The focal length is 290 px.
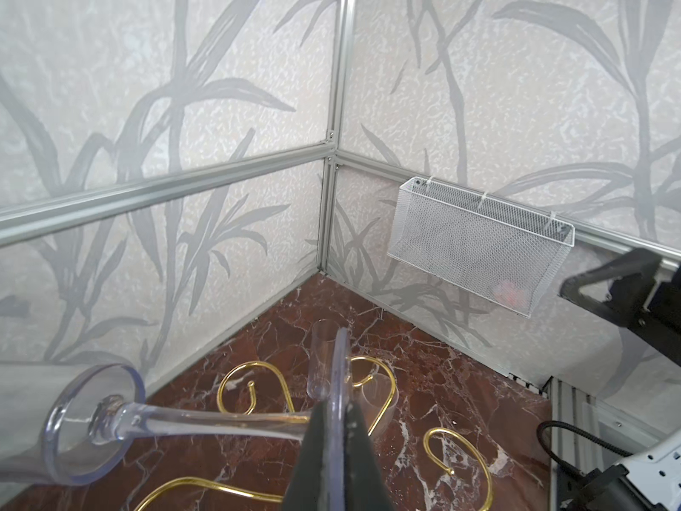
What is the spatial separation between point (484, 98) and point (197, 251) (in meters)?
0.680

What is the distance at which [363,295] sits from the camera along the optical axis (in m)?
0.908

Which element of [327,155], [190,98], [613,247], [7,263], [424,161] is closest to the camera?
[7,263]

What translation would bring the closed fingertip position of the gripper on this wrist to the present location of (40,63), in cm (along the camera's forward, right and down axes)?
(23.6, -34.8, -25.9)

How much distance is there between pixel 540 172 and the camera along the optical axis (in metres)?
0.599

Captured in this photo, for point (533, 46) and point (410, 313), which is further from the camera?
point (410, 313)

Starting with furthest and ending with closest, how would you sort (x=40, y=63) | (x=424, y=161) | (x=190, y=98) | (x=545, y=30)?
(x=424, y=161), (x=545, y=30), (x=190, y=98), (x=40, y=63)

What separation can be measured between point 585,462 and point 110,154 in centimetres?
98.1

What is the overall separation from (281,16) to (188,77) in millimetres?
239

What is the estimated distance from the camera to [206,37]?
1.536 feet

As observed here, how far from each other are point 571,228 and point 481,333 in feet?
1.173

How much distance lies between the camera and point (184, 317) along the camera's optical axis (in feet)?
2.090

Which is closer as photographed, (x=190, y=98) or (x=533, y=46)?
(x=190, y=98)

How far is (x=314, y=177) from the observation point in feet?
2.770

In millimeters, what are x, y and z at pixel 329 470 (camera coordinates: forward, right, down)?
(68, -3, 48)

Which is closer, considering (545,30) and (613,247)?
(545,30)

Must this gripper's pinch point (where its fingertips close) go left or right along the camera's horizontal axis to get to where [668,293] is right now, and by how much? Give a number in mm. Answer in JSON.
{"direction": "right", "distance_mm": 273}

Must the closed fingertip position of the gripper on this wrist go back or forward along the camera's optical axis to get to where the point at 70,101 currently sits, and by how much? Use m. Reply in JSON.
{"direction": "forward", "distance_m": 0.268}

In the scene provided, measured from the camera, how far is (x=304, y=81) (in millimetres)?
680

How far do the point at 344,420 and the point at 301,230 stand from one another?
82.3 cm

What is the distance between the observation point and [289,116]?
0.683 metres

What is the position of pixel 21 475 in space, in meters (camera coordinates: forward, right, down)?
(0.093, -0.104, 0.067)

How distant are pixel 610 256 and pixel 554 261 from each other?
11.5 centimetres

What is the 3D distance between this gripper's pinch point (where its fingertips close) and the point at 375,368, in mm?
641

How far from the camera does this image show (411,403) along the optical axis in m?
0.634

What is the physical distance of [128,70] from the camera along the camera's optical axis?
0.398 m

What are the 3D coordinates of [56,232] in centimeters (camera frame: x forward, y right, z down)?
(39.8, -39.7, -3.0)
